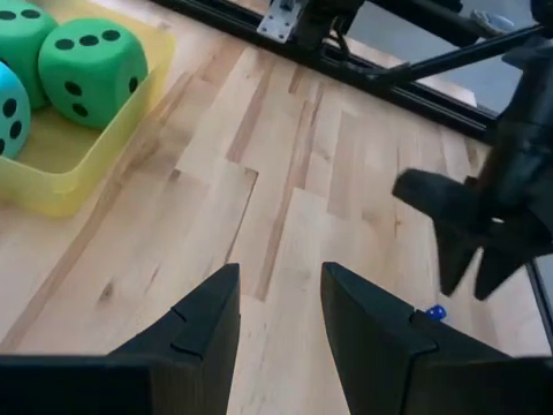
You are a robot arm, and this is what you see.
<question>Point (8, 266) from point (350, 148), distance? Answer in metres.</question>
<answer>0.416</answer>
<question>Which is at less depth: point (468, 341) or point (522, 164)?</question>
<answer>point (468, 341)</answer>
<question>Between point (28, 278) and point (301, 152), which is at greater depth?</question>
<answer>point (301, 152)</answer>
<question>Work out how far point (8, 266) is from the camera's viewpoint. Answer in metres.</question>
<answer>0.271</answer>
<question>Depth estimate for point (350, 148), please. Answer in metres.</question>
<answer>0.521</answer>
<question>From this vantage point, how far off is point (287, 352)? Answer in metres.</question>
<answer>0.309</answer>
<question>Give an estimate of the distance between point (468, 341) and point (287, 352). Answer in metres.</question>
<answer>0.264</answer>
